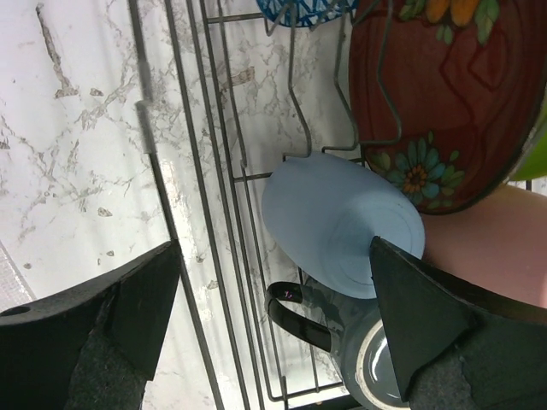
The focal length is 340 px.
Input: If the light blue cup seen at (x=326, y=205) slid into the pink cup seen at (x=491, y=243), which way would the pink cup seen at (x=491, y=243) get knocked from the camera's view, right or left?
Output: right
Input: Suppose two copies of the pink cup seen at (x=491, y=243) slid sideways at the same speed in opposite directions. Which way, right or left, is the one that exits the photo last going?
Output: left
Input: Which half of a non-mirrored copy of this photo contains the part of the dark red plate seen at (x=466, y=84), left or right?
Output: right
